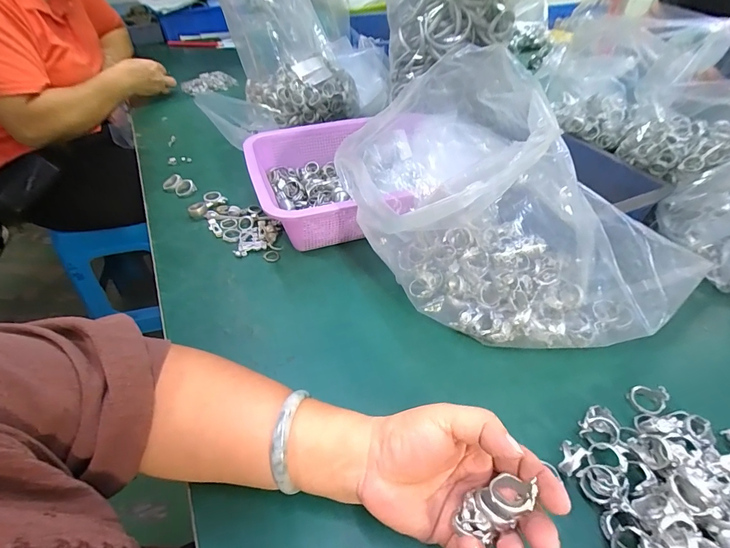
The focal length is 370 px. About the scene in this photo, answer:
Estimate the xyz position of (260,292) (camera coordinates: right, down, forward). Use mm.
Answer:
(-121, 22, 424)

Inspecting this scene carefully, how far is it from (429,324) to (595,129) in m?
0.41

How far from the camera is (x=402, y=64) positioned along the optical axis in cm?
63.8

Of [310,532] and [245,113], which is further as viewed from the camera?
[245,113]

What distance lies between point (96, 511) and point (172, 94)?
826 millimetres

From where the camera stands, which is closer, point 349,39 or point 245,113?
point 245,113

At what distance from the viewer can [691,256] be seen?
0.39 m

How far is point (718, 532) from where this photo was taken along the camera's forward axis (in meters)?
0.24

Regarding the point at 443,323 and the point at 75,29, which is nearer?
the point at 443,323

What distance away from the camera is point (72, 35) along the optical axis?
760 millimetres

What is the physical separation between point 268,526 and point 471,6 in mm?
702

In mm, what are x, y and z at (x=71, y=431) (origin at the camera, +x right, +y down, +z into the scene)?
(-179, 97, 220)

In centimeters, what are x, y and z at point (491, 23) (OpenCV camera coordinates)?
(19.4, -38.5, 58.6)

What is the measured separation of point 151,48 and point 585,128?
1123mm

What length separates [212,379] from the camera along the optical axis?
0.27 metres

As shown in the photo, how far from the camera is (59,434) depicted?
8.47 inches

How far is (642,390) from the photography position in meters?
0.34

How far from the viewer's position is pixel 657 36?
53.4cm

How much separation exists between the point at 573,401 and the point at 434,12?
0.58 metres

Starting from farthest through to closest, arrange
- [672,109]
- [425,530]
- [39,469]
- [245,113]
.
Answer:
[245,113], [672,109], [425,530], [39,469]

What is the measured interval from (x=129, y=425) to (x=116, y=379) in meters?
0.03

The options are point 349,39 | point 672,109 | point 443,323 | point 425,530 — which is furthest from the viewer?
point 349,39

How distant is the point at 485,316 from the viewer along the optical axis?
0.38m
